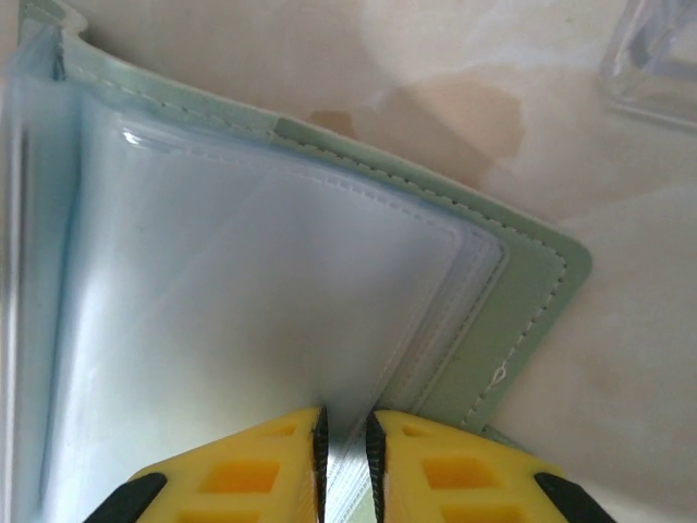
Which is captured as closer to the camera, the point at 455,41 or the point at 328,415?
the point at 455,41

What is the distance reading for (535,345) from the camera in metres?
0.076

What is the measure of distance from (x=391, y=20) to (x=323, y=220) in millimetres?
37

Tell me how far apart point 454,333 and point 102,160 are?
0.274 feet

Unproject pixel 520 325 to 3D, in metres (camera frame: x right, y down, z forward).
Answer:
(0.031, 0.011, 0.077)

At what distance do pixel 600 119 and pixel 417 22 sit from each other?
0.034 m

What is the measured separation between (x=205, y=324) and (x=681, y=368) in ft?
0.303

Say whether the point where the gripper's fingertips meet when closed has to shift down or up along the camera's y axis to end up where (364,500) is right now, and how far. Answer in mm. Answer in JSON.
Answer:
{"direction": "down", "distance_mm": 19}

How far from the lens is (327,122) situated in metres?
0.084

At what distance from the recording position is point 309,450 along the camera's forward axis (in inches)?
2.85

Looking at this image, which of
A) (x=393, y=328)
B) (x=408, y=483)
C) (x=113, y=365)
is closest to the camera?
(x=408, y=483)

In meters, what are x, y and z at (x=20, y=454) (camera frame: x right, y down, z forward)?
(-0.098, 0.056, 0.127)

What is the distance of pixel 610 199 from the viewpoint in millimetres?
69

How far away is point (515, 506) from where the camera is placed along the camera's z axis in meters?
0.057

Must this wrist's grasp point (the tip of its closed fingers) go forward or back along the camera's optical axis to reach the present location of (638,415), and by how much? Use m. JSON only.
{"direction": "back", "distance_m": 0.018}

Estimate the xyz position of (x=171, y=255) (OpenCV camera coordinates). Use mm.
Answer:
(-40, -2, 96)

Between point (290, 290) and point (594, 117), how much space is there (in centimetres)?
6.2

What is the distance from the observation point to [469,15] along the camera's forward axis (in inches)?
2.76

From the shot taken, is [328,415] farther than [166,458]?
No

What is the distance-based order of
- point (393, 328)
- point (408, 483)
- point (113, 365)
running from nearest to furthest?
point (408, 483)
point (393, 328)
point (113, 365)

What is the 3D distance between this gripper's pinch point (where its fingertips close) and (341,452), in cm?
0.9

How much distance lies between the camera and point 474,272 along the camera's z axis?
0.078 metres

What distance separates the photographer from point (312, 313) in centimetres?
8.7

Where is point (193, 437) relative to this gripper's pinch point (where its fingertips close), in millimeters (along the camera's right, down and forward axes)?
(-40, 8, 15)

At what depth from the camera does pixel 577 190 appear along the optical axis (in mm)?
71

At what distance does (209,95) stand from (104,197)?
0.036m

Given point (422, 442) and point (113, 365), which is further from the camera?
point (113, 365)
